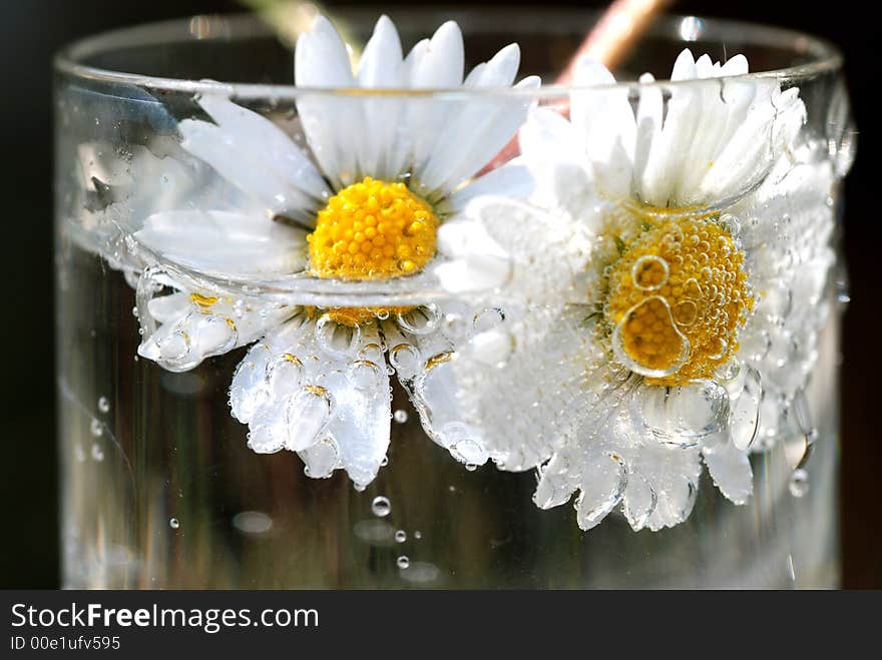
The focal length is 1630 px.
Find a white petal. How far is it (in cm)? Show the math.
Pixel: (326, 108)
Endpoints: (316, 18), (342, 186)
Apparent span = √((342 − 316)² + (186 − 18)²) = 170 px
True span ≈ 1.3 cm
Distance from the camera = focal length × true span / apparent span = 1630 × 1.3 / 170 = 12.5 cm
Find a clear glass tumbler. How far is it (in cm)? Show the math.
Pixel: (410, 328)
Endpoints: (61, 310), (837, 316)
Apparent span = √((837 − 61)² + (316 − 310)²) = 776 px
True span ≈ 5.9 cm
Distance from the camera = focal length × true span / apparent span = 1630 × 5.9 / 776 = 12.4 cm
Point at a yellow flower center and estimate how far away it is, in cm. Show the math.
Pixel: (679, 300)
Endpoints: (658, 383), (697, 218)
Apparent span = √((697 − 658)² + (383 − 218)²) = 170 px
True span ≈ 1.2 cm
Distance from the camera = focal length × true span / apparent span = 1630 × 1.2 / 170 = 11.5 cm
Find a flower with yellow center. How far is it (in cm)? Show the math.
Pixel: (652, 290)
Endpoints: (588, 527), (713, 62)
Apparent span = √((713 − 588)² + (527 − 62)²) = 482 px
True span ≈ 3.5 cm
Distance from the camera = focal length × true span / apparent span = 1630 × 3.5 / 482 = 11.8 cm
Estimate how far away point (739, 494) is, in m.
0.131
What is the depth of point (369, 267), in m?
0.118
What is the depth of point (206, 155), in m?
0.122
